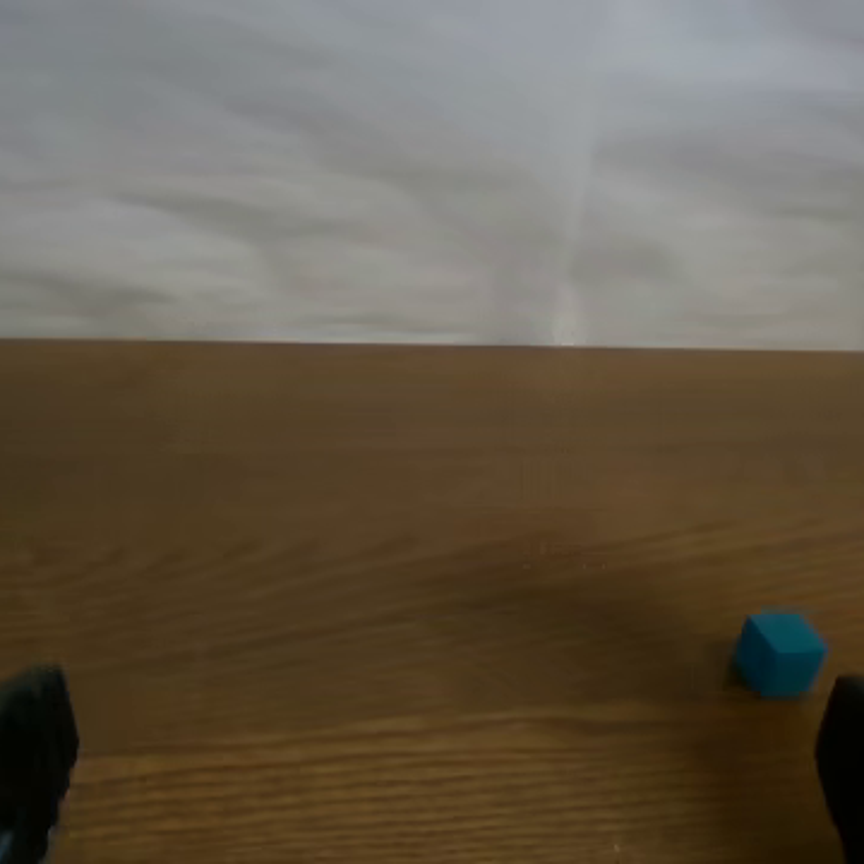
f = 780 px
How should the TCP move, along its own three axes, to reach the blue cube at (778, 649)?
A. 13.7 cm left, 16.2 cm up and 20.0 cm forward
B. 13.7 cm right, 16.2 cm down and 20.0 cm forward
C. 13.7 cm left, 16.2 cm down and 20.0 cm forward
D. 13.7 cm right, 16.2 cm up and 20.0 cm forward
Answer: B
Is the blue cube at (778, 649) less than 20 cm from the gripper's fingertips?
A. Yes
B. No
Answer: B
